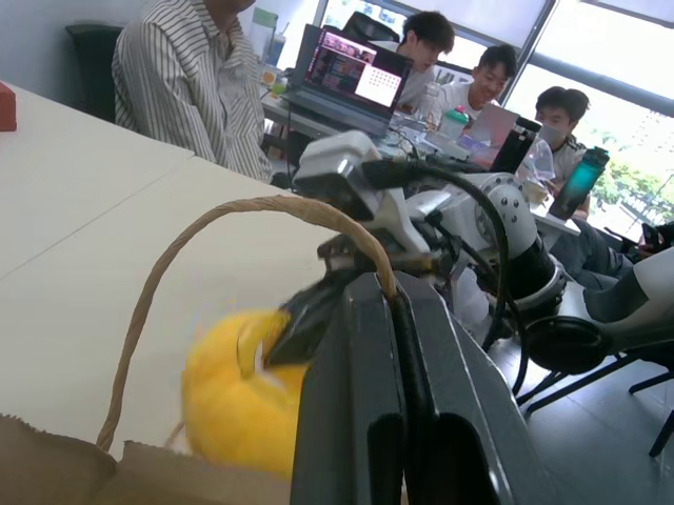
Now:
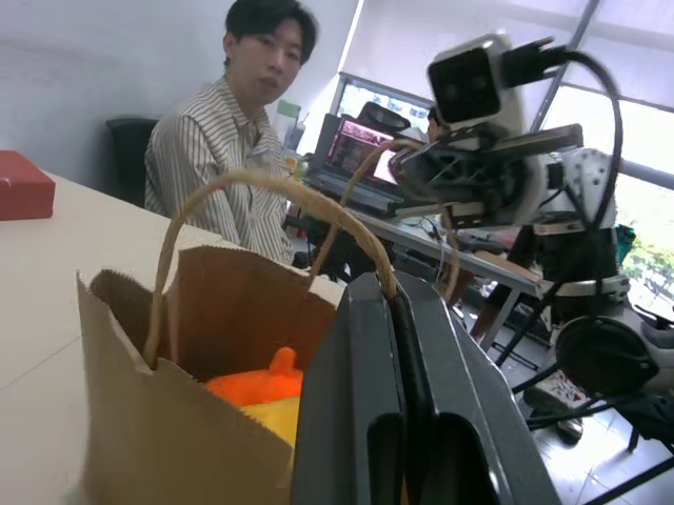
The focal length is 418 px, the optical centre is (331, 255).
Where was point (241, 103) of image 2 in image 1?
[212, 10]
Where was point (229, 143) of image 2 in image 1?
[199, 55]
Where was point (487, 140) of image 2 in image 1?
moved
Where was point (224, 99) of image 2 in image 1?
[193, 4]
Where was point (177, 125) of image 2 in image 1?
[143, 34]
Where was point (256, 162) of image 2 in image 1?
[229, 77]
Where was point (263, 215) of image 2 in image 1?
[240, 134]
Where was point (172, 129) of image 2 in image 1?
[137, 39]
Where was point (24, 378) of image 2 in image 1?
[2, 283]
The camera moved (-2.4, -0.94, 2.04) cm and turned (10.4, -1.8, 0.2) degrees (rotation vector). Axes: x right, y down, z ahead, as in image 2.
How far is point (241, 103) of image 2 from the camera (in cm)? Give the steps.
Same point in image 1: (212, 10)
Lens distortion: small
With the camera's turn undone = (212, 10) rotated by (-10.4, 1.8, -0.2) degrees = (235, 105)
Shift in x = 235 − 241 = -6 px, too small to triangulate
Depth ≈ 108.0 cm
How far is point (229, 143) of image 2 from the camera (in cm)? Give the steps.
Same point in image 1: (199, 55)
Lens distortion: small
With the camera's turn undone = (199, 55) rotated by (-10.4, 1.8, -0.2) degrees = (221, 143)
Shift in x = 221 − 229 = -8 px, too small to triangulate
Depth ≈ 106.4 cm
